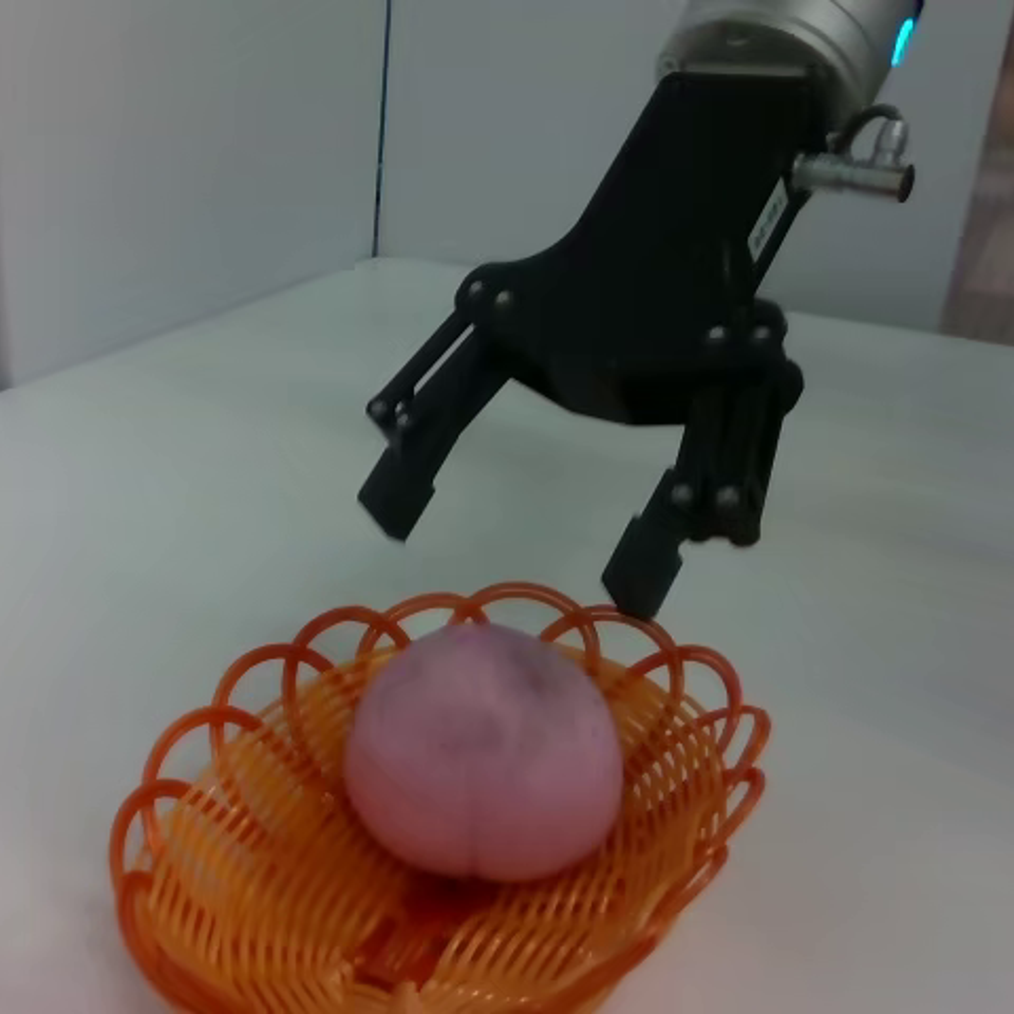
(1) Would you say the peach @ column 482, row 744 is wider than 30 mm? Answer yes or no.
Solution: yes
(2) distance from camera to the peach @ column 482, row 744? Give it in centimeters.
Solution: 26.9 cm
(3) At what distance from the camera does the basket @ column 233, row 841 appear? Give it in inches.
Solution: 11.0 in
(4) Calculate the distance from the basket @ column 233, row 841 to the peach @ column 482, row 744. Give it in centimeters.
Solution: 5.9 cm
